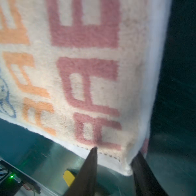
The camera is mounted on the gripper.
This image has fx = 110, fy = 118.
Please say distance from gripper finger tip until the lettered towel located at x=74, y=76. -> The gap is 6.8 cm.
